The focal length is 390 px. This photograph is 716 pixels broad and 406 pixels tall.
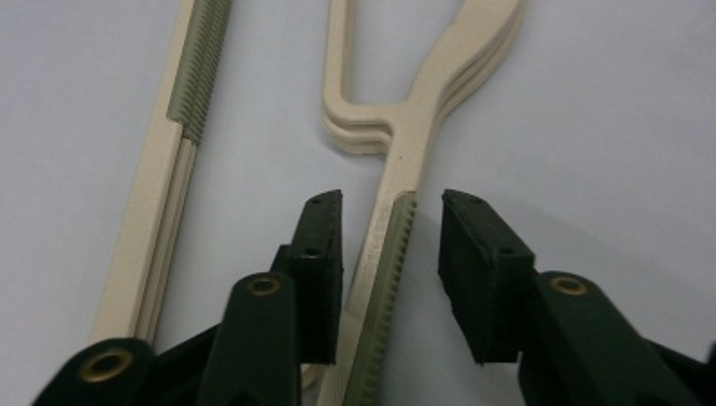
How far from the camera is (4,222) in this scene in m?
0.139

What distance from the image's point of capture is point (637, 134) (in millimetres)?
123

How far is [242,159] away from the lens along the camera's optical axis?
0.447ft

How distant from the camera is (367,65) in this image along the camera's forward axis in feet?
0.471

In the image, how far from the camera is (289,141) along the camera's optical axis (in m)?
0.137

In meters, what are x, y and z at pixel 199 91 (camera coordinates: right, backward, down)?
(-0.056, -0.139, -0.040)

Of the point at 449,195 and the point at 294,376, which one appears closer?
the point at 294,376

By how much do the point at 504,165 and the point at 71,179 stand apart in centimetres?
15.2

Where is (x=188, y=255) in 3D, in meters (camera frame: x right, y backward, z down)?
(-0.054, -0.125, 0.017)

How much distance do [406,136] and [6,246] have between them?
142 millimetres

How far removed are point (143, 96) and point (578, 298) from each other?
0.159 m

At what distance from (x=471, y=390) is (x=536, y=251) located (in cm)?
4.3

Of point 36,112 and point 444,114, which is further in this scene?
point 36,112

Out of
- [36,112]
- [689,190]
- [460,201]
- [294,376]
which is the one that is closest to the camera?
[294,376]

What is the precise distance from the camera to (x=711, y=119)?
122 mm

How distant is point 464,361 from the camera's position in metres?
0.106

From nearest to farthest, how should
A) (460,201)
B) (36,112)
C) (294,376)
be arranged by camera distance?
(294,376), (460,201), (36,112)

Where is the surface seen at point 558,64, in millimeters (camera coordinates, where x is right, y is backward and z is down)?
(70, -135, -48)

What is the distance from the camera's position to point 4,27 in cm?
17.3

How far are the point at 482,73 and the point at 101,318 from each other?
5.65 inches

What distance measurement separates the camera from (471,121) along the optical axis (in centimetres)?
13.1

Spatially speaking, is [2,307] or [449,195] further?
[2,307]

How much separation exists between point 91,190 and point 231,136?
54 mm
